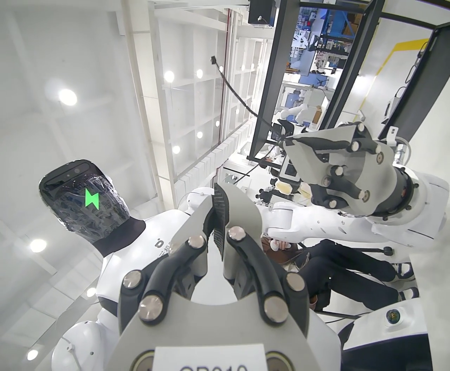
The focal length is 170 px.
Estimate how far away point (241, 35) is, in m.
3.764
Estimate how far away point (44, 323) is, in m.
2.774
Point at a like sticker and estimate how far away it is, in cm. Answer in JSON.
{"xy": [211, 358], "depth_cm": 4.6}
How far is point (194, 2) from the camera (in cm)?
233.3
